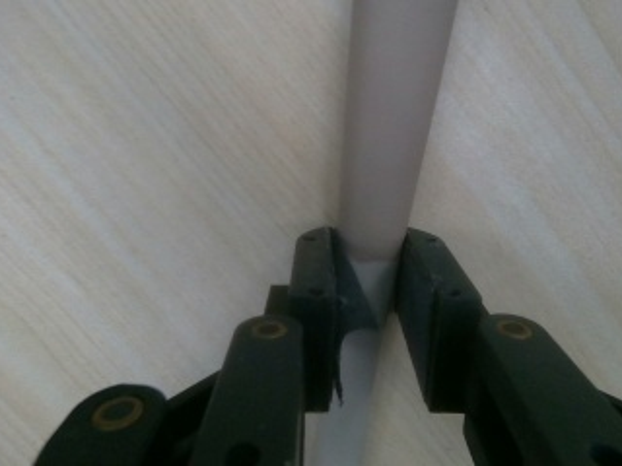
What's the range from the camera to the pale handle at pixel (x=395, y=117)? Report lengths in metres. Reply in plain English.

The pale handle at pixel (x=395, y=117) appears at a camera distance of 0.078 metres.

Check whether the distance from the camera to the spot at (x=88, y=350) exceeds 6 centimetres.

Yes.

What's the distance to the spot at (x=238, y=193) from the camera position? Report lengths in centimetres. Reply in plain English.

In camera coordinates, the spot at (x=238, y=193) has a depth of 11.7 centimetres.

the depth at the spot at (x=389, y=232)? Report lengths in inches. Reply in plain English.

From where the picture was taken, the spot at (x=389, y=232) is about 3.4 inches away.

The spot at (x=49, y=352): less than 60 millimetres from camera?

No.

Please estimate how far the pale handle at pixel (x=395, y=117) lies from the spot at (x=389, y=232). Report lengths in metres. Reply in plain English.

In the real scene, the pale handle at pixel (x=395, y=117) and the spot at (x=389, y=232) are separated by 0.023 metres, point to point.

